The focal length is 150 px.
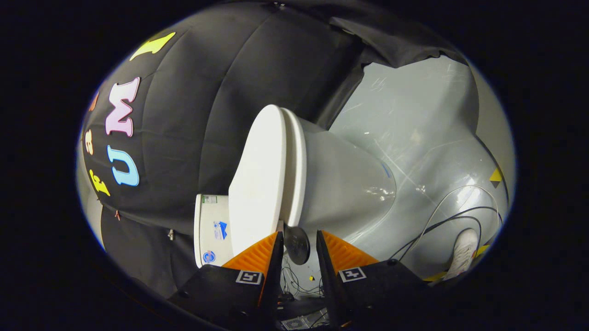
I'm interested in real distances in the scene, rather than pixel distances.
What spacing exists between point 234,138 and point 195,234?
1.675 feet

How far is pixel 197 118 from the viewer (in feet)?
1.684

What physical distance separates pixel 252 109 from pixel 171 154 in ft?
1.634

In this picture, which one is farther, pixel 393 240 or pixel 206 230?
pixel 206 230

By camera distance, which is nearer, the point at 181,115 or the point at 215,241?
the point at 215,241

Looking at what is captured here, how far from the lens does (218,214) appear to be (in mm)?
494

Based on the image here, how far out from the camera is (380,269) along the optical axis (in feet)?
0.197

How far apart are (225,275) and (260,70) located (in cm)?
68.2

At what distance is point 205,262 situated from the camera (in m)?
0.322

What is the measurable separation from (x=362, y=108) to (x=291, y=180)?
620mm

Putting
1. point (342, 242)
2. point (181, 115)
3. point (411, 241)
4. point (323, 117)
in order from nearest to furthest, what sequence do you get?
point (342, 242) < point (411, 241) < point (181, 115) < point (323, 117)

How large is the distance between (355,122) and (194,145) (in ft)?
2.512

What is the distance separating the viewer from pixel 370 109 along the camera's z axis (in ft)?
1.815

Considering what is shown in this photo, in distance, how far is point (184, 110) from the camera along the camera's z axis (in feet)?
1.498

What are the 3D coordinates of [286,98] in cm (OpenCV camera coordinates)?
(-5.1, -37.6, 59.7)

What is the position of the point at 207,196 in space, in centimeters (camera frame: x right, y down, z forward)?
(-37.5, 11.8, 53.4)

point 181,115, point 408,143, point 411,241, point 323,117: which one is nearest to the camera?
point 411,241

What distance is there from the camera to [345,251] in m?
0.098

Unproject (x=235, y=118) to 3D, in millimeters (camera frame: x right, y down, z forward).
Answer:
(-277, -269, 586)

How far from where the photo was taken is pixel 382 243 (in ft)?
1.335

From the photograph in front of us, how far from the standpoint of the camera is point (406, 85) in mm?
402

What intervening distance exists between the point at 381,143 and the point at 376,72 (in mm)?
458

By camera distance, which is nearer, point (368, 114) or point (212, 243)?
point (212, 243)
